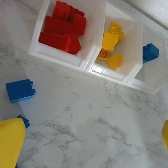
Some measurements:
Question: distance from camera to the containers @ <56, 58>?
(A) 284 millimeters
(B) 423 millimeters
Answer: (A)

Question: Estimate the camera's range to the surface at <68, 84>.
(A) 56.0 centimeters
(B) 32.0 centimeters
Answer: (B)

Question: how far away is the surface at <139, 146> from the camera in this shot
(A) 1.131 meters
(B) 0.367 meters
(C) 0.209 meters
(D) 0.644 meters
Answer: (B)

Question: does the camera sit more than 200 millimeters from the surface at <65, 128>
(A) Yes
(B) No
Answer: (A)

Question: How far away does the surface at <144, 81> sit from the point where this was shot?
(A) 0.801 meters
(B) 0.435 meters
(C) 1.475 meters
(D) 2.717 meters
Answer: (B)

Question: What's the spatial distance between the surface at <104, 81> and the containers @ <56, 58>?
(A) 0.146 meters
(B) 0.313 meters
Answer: (A)

